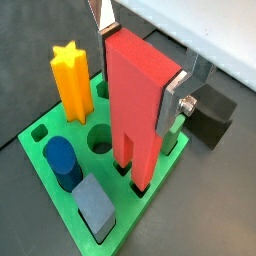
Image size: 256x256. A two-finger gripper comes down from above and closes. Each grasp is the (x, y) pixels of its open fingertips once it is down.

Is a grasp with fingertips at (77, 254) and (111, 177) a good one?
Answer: Yes

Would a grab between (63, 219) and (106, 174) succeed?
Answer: Yes

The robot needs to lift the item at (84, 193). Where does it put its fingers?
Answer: [[78, 230], [110, 192]]

